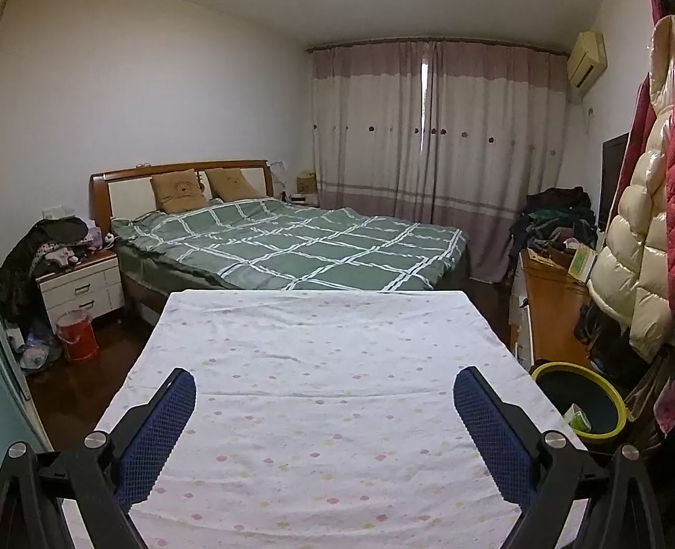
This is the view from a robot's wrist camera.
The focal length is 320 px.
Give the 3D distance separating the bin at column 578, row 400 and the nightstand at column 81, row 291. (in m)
2.348 m

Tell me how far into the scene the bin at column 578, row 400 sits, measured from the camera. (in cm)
51.7 cm

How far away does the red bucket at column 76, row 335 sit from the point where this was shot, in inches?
52.5 in

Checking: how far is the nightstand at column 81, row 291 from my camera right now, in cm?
150.4 cm

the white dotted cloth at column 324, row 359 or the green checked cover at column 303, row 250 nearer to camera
the white dotted cloth

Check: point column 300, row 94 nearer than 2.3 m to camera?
no

